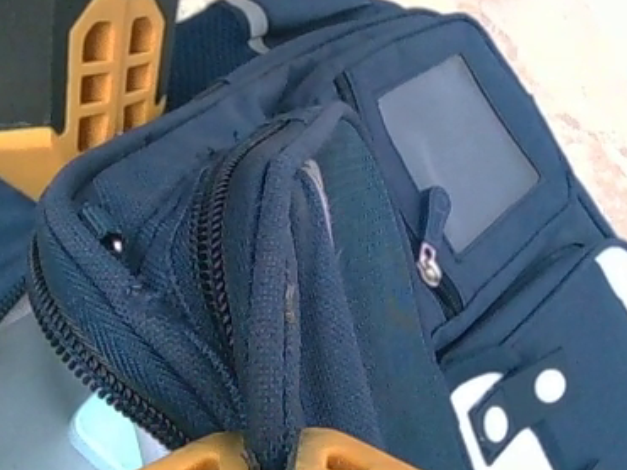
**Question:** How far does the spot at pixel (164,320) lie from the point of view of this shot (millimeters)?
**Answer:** 103

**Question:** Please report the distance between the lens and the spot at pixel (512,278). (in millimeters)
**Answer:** 314

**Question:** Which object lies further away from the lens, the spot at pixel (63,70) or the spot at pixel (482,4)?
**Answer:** spot at pixel (482,4)

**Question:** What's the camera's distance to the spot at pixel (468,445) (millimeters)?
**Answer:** 267

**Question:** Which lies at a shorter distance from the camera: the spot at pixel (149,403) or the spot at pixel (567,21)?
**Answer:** spot at pixel (149,403)

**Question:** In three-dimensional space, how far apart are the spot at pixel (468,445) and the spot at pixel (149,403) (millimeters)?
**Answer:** 196

